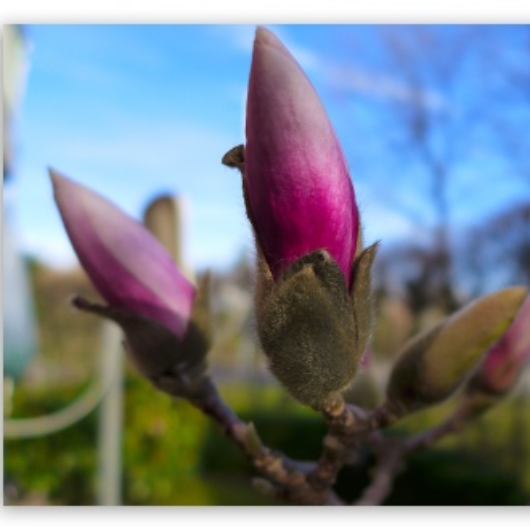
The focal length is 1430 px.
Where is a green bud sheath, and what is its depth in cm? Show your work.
Location: (315, 323)
Edge pixels: (305, 403), (323, 251)
Apparent span = sqrt((323 - 305)^2 + (403 - 251)^2) = 153 px
Physical span: about 2.9 cm
Distance = focal length * physical span / apparent span = 1430 * 2.9 / 153 = 27.1 cm
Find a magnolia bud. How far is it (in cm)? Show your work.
Location: (301, 230)
Edge pixels: (269, 31), (326, 400)
Apparent span = sqrt((326 - 269)^2 + (400 - 31)^2) = 373 px
Physical span: about 6.9 cm
Distance = focal length * physical span / apparent span = 1430 * 6.9 / 373 = 26.5 cm
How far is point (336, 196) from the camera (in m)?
0.262
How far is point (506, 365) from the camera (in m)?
0.362
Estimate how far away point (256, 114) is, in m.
0.259
